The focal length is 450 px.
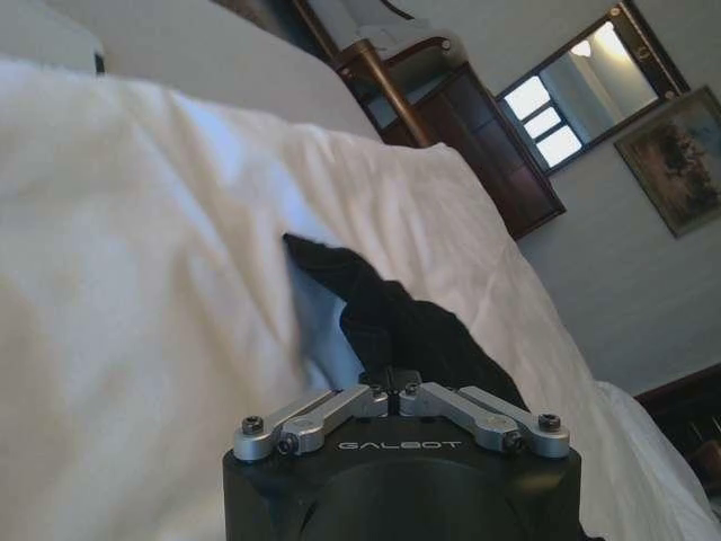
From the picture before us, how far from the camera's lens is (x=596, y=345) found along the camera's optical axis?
3.369 m

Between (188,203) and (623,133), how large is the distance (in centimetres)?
347.5

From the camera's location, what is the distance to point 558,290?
3.373 metres

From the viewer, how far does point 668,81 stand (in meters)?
2.839

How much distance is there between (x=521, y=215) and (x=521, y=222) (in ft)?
0.147

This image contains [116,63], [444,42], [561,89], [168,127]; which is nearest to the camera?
[168,127]

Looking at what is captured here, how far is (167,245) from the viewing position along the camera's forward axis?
18.4cm

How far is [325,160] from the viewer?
40.0 cm

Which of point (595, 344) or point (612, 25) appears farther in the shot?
point (595, 344)

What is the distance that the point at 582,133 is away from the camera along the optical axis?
306.7cm

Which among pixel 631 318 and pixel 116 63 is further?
pixel 631 318

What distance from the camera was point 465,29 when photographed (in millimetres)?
3159

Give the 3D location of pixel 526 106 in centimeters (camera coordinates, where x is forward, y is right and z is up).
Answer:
(313.6, 116.0, 120.0)

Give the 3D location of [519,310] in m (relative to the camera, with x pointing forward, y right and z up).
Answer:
(0.830, 0.294, -0.065)

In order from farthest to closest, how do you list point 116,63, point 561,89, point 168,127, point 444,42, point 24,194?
1. point 561,89
2. point 444,42
3. point 116,63
4. point 168,127
5. point 24,194

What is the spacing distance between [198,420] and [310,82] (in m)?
1.177

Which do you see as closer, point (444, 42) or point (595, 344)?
point (444, 42)

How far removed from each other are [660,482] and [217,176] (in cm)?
135.5

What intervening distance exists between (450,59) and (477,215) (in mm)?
2059

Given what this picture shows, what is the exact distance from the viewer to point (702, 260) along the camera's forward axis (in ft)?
9.948

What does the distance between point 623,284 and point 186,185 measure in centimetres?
359.4

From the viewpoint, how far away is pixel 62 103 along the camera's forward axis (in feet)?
0.641

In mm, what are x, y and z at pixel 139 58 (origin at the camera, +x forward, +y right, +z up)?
(578, -293, 286)
